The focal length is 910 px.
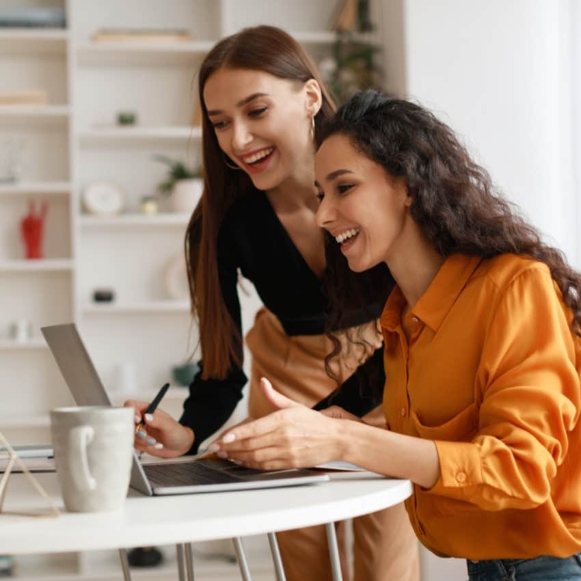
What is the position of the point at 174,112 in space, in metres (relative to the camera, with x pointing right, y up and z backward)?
(-0.55, 0.85, -4.32)

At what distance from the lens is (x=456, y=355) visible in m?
1.25

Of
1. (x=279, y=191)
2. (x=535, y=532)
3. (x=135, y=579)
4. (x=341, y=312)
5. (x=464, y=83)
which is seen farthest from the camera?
(x=135, y=579)

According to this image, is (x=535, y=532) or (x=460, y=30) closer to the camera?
(x=535, y=532)

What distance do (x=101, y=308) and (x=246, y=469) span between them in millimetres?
2927

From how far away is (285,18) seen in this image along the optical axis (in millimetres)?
4379

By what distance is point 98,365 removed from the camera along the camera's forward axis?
13.7ft

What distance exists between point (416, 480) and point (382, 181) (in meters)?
0.49

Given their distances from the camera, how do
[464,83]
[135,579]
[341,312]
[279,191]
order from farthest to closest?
[135,579], [464,83], [279,191], [341,312]

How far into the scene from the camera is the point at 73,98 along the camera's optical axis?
404 centimetres

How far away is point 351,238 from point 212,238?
0.57 meters

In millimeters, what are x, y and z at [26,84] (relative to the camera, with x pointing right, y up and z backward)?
(-1232, 961, -4246)

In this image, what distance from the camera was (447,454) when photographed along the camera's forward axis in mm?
1091

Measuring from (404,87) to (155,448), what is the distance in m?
2.21

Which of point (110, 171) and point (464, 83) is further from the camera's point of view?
point (110, 171)

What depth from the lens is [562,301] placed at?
1218mm

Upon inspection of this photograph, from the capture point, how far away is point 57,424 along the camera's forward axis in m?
0.91

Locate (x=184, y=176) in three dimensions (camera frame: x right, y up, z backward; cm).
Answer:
(-48, 52, -412)

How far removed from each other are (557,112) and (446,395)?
2.09m

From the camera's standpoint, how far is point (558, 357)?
1131 millimetres

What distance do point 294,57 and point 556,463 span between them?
1039mm

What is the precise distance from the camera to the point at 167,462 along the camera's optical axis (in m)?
1.35

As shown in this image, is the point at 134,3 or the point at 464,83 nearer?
the point at 464,83
